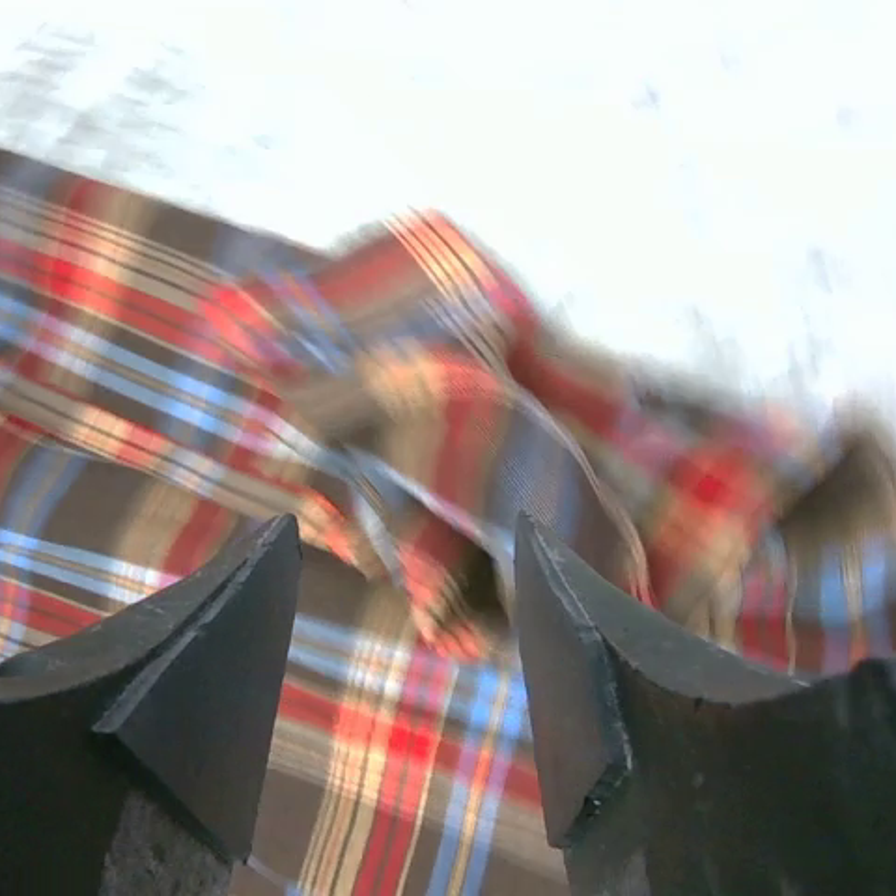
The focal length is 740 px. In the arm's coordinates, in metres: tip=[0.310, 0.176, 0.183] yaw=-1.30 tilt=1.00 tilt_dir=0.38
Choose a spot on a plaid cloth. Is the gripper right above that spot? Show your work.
Plaid cloth: pixel (81, 374)
Going straight down, the gripper lands at: (463, 534)
Offset right in the image ≈ -0.189 m
Offset up in the image ≈ 0.073 m
Image right, in the arm's axes = (cos(yaw), sin(yaw)) = (cos(-1.30), sin(-1.30)) = (0.267, -0.964)
Image up, in the arm's axes = (-sin(yaw), cos(yaw)) = (0.964, 0.267)
Move = offset right · image right + offset up · image up = -0.189 · (0.267, -0.964) + 0.073 · (0.964, 0.267) = (0.020, 0.202) m
Goal = tip + move = (0.310, 0.176) + (0.020, 0.202) = (0.330, 0.378) m
Length of the move = √(0.020² + 0.202²) = 0.203 m
Lined up (within 0.02 m)? 0.203 ≥ 0.02, so no
